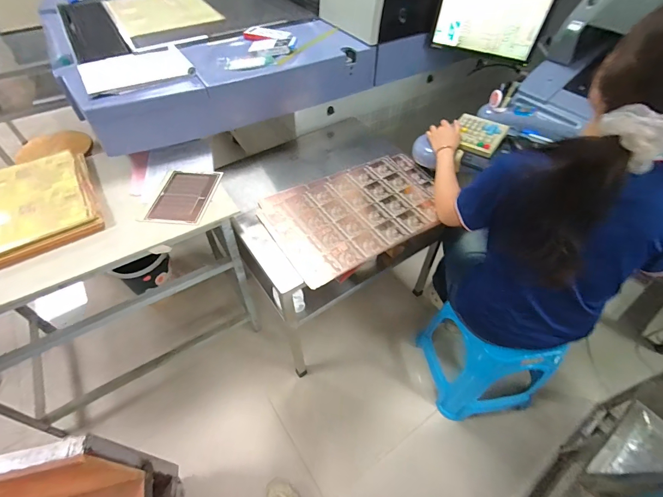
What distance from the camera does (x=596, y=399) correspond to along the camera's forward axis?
1279 millimetres

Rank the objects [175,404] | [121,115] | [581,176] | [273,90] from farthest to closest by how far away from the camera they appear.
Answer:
[175,404] > [273,90] > [121,115] > [581,176]

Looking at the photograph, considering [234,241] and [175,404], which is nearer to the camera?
[234,241]

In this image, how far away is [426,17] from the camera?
1.197 m

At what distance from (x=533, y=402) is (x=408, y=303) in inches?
23.57

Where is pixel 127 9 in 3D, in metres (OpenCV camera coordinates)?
(-0.855, -1.004, 1.419)

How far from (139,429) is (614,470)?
1501 mm

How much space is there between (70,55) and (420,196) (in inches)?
49.83

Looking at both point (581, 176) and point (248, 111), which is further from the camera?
point (248, 111)

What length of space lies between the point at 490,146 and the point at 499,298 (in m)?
0.471

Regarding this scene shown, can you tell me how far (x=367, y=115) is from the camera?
1.444m

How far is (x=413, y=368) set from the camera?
4.494 ft

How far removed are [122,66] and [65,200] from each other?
1.457 ft

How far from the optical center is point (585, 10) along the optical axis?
1.017m

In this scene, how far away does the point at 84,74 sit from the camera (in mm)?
1009

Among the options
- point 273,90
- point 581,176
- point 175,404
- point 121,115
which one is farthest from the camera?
point 175,404

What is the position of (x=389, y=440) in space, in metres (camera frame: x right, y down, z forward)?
(0.216, 0.715, 1.257)

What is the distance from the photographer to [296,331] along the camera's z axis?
4.554ft

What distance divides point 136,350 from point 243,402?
0.494 m

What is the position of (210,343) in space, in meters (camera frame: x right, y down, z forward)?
(-0.485, 0.382, 1.356)

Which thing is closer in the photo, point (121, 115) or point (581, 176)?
point (581, 176)

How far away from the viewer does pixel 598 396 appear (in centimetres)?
129.5

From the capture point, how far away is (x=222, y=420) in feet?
4.264
